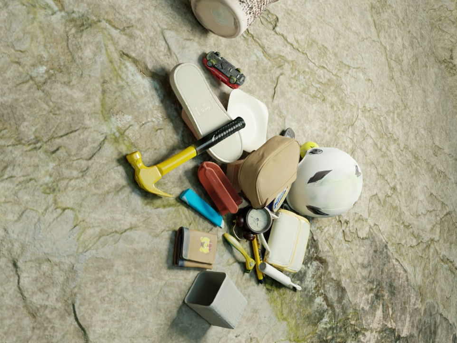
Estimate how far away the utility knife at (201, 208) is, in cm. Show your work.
Opposite edges: (182, 191), (224, 224)
Real span across the view ≈ 13.0 cm
Span in the image = sqrt((224 - 182)^2 + (224 - 191)^2) = 53 px
Focal length ≈ 440 px
Distance from the camera = focal length * real span / span in the image = 440 * 13.0 / 53 = 107.9 cm
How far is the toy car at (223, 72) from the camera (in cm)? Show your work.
Opposite edges: (205, 55), (242, 84)
Real span across the view ≈ 12.4 cm
Span in the image = sqrt((242 - 205)^2 + (84 - 55)^2) = 47 px
Distance from the camera = focal length * real span / span in the image = 440 * 12.4 / 47 = 116.1 cm
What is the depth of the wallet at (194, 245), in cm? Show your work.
Opposite edges: (174, 248), (216, 248)
Real span across the view ≈ 9.9 cm
Span in the image = 216 - 174 = 42 px
Distance from the camera = focal length * real span / span in the image = 440 * 9.9 / 42 = 103.7 cm
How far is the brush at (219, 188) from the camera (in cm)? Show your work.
Opposite edges: (202, 162), (235, 213)
Real span across the view ≈ 14.8 cm
Span in the image = sqrt((235 - 202)^2 + (213 - 162)^2) = 61 px
Distance from the camera = focal length * real span / span in the image = 440 * 14.8 / 61 = 106.8 cm
